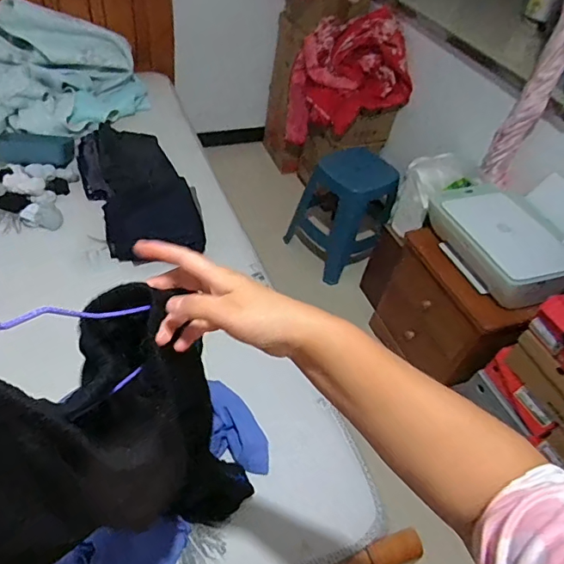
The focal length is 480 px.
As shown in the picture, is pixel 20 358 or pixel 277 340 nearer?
pixel 277 340

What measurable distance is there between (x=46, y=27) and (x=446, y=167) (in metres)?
1.557

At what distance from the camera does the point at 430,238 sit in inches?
61.73

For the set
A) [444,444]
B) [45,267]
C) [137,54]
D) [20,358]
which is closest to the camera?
[444,444]

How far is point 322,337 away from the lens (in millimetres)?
389

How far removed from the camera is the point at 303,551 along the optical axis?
0.934 m

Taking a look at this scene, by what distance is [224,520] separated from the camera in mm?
934

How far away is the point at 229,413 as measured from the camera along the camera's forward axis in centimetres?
99.9

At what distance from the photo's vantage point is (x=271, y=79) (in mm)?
2548

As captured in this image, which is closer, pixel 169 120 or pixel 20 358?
pixel 20 358

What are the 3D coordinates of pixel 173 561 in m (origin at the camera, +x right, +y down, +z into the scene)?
(-0.199, 0.508, 0.847)

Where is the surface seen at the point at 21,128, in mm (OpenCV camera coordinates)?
(-941, -553, 1649)

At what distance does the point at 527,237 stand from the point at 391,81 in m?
0.942

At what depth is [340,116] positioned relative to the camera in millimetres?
2076

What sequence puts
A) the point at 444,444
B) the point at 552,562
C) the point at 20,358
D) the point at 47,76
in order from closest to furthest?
the point at 552,562 → the point at 444,444 → the point at 20,358 → the point at 47,76

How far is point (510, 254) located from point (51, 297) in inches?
51.30

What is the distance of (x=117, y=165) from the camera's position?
60.13 inches

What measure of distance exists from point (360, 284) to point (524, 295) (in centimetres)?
75.8

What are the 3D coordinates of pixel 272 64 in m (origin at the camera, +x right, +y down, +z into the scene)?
(-0.061, -1.126, 2.511)

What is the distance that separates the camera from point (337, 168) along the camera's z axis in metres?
1.920

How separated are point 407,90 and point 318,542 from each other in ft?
5.713

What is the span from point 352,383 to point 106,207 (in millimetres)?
1266

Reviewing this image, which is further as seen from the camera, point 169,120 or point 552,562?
point 169,120
